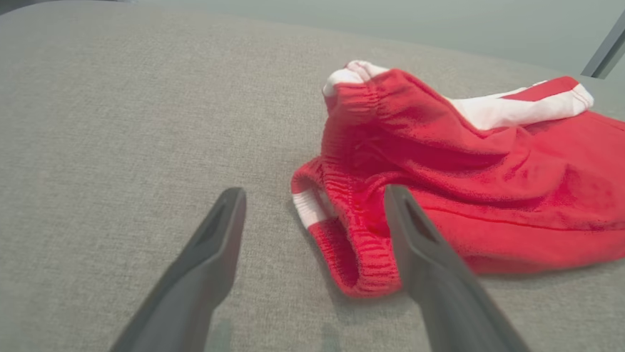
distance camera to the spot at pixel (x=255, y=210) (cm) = 19.4
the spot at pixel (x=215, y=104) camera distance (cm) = 25.5
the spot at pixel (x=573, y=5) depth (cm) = 64.7
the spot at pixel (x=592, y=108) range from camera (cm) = 33.7
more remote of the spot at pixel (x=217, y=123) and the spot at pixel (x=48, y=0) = spot at pixel (x=48, y=0)
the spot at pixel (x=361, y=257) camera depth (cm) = 14.5
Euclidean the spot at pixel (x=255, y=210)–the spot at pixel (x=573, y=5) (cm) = 78.8
